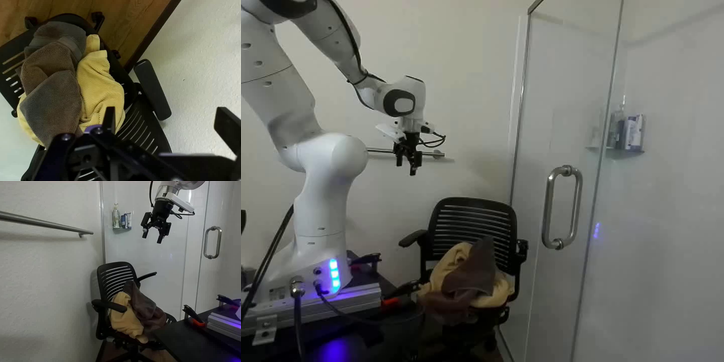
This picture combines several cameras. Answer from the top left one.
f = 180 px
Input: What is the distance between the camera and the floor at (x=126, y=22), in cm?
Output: about 123.5 cm
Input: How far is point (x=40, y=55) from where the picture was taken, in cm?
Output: about 59.3 cm
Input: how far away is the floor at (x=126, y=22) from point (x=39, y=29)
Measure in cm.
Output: about 73.8 cm
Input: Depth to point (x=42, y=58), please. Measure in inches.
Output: about 23.5 in
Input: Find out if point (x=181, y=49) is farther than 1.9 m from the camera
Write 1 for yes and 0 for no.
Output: 0
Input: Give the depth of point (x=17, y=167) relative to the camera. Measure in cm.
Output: about 112.1 cm
